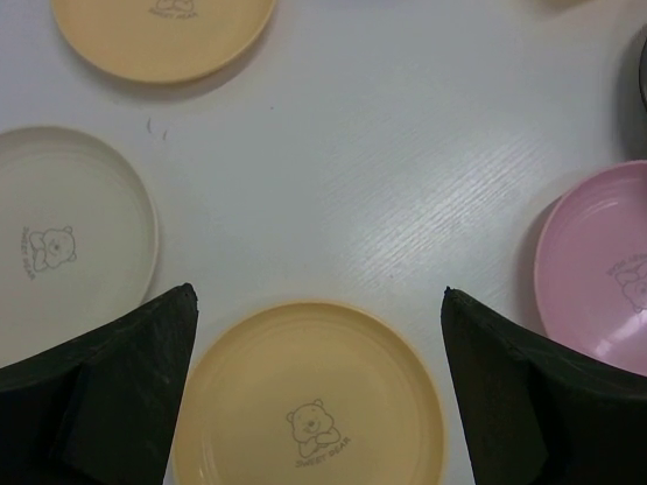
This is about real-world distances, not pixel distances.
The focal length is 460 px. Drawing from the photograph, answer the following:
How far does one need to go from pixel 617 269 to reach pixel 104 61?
46.4cm

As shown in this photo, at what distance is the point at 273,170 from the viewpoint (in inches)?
15.30

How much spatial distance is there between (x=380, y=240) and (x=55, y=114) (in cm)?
30.3

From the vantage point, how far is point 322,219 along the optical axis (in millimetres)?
379

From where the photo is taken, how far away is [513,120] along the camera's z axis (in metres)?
0.390

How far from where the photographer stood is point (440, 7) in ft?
1.353

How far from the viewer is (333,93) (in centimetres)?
40.0

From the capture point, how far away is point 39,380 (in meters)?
0.075

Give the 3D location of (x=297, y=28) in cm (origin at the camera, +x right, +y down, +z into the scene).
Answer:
(-2.3, -19.3, 41.3)

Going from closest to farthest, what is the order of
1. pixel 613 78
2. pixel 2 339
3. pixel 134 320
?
pixel 134 320 < pixel 2 339 < pixel 613 78

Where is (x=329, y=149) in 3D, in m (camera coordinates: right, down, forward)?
(0.005, -0.079, 0.390)

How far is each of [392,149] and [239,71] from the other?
0.500 ft

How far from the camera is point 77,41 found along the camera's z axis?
395mm

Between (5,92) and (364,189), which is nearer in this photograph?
(364,189)

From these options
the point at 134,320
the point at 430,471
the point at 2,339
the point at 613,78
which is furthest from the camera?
the point at 613,78

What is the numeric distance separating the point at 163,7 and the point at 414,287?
13.12 inches

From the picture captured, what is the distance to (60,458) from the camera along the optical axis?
0.077 meters

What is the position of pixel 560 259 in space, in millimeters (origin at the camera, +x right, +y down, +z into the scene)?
(194, 14, 365)

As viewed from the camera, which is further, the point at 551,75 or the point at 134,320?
the point at 551,75

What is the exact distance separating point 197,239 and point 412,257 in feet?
0.579

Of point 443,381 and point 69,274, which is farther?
point 69,274

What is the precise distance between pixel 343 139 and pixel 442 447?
25.7 centimetres

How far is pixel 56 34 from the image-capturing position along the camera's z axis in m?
0.419
